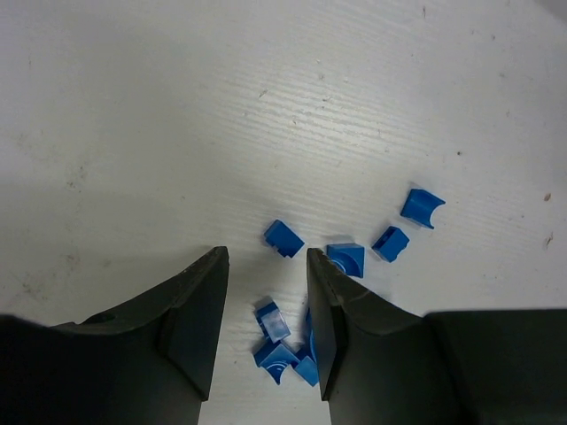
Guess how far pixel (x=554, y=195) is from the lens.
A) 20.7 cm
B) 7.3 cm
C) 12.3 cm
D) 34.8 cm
A
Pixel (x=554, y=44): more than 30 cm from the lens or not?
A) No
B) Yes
A
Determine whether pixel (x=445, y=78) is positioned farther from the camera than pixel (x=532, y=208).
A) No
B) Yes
A
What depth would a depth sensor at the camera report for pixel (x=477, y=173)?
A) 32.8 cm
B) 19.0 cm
B
